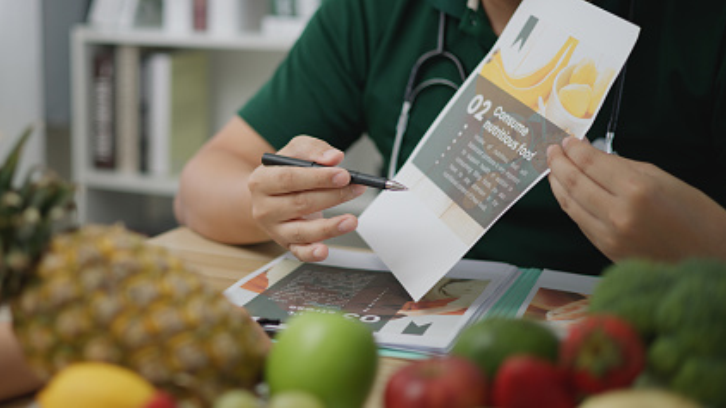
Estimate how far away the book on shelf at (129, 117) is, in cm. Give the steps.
Opposite edges: (128, 45), (127, 174)
True size ≈ 36.2 cm
Size in the image = √((128 - 127)² + (174 - 45)²) = 129 px
Focal length ≈ 880 px
Distance = focal length × true size / size in the image = 880 × 36.2 / 129 = 246.9 cm
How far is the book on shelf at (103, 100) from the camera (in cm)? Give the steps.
Opposite edges: (102, 47), (102, 168)
True size ≈ 34.1 cm
Size in the image = 168 - 47 = 121 px
Distance = focal length × true size / size in the image = 880 × 34.1 / 121 = 248.0 cm
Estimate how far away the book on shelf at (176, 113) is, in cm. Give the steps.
Opposite edges: (174, 52), (173, 176)
True size ≈ 35.3 cm
Size in the image = √((174 - 173)² + (176 - 52)²) = 124 px
Distance = focal length × true size / size in the image = 880 × 35.3 / 124 = 250.5 cm
